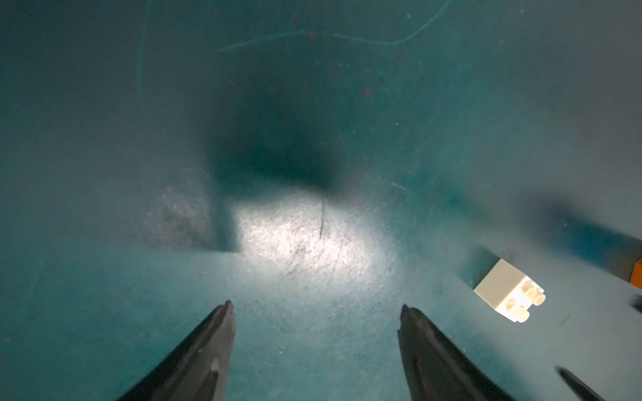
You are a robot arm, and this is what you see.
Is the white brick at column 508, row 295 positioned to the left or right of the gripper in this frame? right
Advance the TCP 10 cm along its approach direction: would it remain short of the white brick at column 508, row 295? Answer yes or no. No.
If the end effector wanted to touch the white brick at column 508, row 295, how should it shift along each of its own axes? 14.0 cm to the right, 4.8 cm down, 5.3 cm forward.
